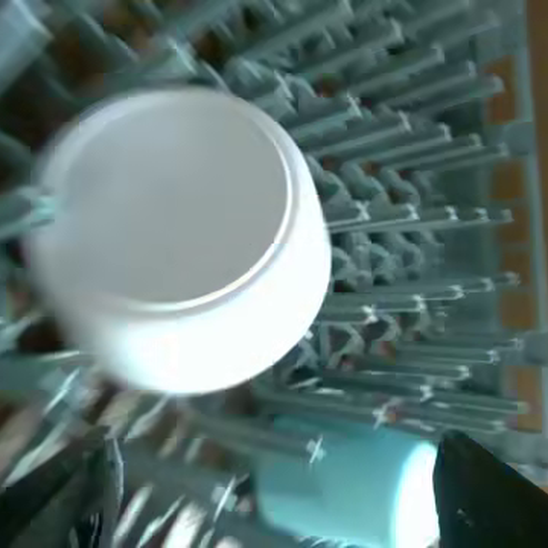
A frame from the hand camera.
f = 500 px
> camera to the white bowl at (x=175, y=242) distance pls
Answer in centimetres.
15.6
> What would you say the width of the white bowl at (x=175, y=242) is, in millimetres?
97
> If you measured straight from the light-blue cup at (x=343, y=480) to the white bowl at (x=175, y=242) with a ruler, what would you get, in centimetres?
16.0
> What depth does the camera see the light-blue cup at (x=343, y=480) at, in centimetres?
24.6
